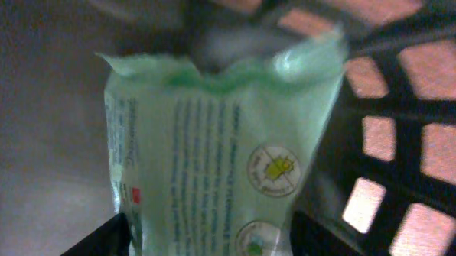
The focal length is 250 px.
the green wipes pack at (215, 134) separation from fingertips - 3.7 centimeters
